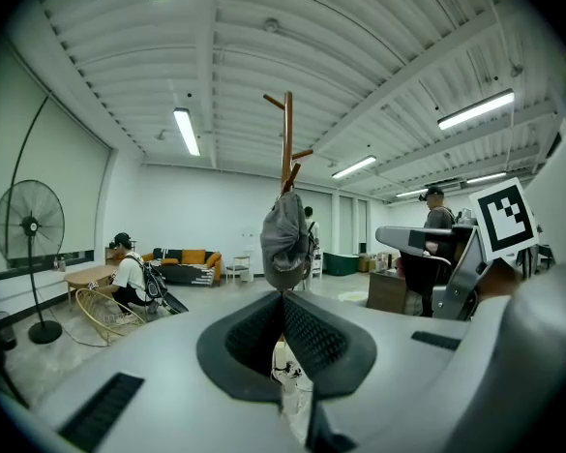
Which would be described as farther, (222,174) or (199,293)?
(222,174)

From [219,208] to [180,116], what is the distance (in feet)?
9.675

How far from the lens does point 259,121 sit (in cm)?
252.9

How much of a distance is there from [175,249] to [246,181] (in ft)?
10.210

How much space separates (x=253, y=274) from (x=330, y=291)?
96.29 inches

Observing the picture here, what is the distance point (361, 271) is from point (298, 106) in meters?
6.081

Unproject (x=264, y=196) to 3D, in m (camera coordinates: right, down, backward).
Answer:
(-0.622, -0.999, -4.840)

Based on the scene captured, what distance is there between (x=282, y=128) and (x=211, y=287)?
4240mm

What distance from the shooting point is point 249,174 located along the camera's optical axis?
4.663m

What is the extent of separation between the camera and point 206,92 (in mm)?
1567

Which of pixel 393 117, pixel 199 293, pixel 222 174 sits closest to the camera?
pixel 393 117

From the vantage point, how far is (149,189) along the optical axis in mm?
3532

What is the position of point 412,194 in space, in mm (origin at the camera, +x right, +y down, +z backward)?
(5788, -1398, -5169)

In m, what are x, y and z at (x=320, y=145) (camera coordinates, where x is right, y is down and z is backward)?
(0.872, -1.857, -3.031)

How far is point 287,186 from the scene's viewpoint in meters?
0.489

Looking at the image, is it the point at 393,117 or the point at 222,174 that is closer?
the point at 393,117

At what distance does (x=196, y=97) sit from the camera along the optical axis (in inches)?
68.35

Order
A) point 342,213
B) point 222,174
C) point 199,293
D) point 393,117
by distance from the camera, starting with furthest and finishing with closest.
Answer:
1. point 342,213
2. point 222,174
3. point 199,293
4. point 393,117

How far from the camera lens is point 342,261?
5.193 m

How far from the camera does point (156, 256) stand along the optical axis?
3623 mm

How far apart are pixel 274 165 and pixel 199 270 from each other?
386.4cm

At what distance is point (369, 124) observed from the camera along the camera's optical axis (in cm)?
234.9
